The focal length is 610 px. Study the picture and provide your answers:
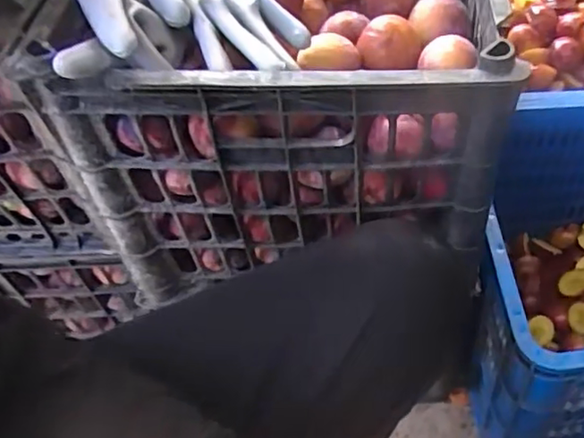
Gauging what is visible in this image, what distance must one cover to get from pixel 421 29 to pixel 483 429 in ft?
1.734

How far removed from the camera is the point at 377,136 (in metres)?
0.466

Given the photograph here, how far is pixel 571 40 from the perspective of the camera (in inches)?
29.99

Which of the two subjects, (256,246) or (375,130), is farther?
(256,246)

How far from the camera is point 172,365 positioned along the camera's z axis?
412 millimetres

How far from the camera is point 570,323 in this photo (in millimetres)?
761

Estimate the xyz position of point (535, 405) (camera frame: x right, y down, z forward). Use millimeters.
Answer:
(257, 198, 607)

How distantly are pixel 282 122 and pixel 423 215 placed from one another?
155 mm

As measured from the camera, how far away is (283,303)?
17.49 inches

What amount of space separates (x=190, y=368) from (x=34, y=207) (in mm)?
330

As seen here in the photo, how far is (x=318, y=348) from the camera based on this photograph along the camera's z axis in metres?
0.419

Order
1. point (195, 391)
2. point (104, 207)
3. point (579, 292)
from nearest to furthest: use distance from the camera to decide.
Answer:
1. point (195, 391)
2. point (104, 207)
3. point (579, 292)

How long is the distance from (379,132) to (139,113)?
16.9cm

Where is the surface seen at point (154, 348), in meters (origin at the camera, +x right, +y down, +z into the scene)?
(-0.084, 0.083, 0.419)

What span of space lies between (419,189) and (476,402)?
43.2 centimetres

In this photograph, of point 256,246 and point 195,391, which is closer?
point 195,391

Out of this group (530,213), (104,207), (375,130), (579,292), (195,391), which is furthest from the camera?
(530,213)

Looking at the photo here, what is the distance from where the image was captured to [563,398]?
0.587m

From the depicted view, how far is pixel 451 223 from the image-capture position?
526mm

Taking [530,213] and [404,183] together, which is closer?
[404,183]

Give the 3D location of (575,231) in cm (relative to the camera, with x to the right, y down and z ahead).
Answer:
(44.1, 2.1, 88.1)

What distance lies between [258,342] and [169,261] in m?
0.203

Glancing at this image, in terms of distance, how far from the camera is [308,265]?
45.7 centimetres
